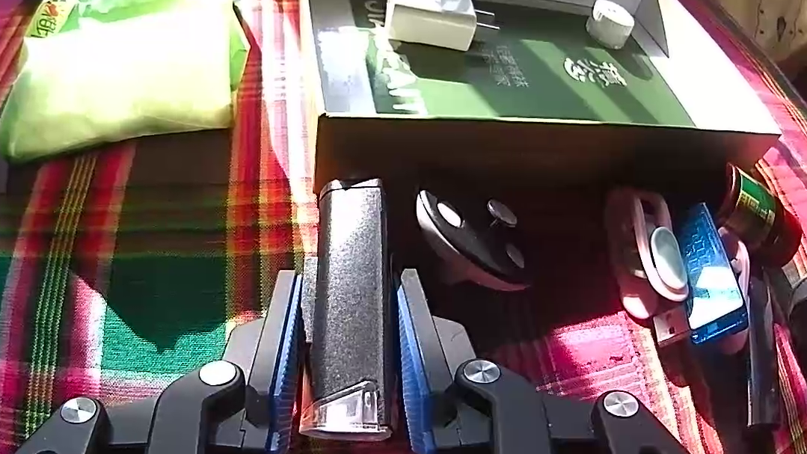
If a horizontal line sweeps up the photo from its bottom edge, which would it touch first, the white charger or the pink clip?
the pink clip
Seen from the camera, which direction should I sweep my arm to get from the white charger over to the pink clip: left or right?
right
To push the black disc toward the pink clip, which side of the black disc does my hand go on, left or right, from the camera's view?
left
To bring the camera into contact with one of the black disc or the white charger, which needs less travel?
the black disc
